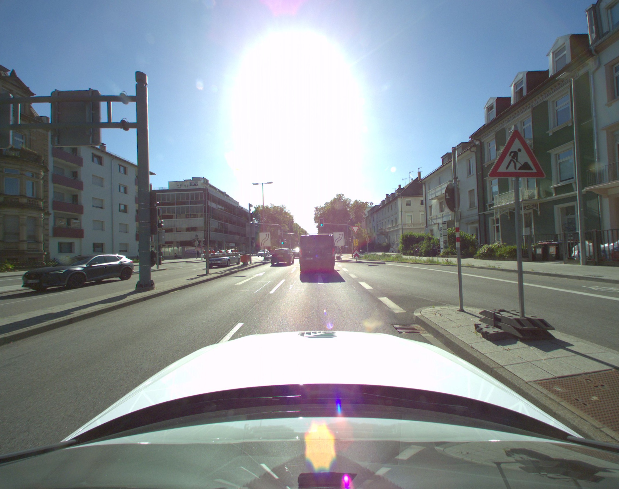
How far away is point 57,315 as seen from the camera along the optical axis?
493cm

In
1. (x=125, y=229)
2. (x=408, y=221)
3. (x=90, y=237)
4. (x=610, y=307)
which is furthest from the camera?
(x=408, y=221)

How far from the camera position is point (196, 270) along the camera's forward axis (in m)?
17.8

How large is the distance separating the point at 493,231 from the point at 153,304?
89.2 feet

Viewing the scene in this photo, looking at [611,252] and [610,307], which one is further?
[611,252]

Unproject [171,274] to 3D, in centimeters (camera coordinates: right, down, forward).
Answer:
(-956, 209, 1553)

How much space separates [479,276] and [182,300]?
10.8 meters

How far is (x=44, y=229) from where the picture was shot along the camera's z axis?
882 inches

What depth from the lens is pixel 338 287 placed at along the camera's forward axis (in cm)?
864

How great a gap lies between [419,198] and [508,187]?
2788 centimetres

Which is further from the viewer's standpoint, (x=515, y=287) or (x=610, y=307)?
(x=515, y=287)

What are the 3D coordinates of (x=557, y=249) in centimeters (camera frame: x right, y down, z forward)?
(1411, 39, 1339)

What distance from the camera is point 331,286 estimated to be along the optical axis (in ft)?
28.4

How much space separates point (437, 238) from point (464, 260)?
16.3 m

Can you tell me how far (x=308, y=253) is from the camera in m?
12.7

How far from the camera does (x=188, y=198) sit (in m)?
56.6

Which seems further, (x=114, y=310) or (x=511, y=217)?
(x=511, y=217)

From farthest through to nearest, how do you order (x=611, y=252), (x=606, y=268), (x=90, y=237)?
(x=90, y=237), (x=611, y=252), (x=606, y=268)

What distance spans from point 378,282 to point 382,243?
47.6 metres

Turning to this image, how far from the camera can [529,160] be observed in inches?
135

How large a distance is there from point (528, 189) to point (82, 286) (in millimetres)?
28930

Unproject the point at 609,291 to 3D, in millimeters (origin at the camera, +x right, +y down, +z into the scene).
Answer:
(7501, 1213, 5875)

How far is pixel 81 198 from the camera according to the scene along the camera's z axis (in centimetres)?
2685
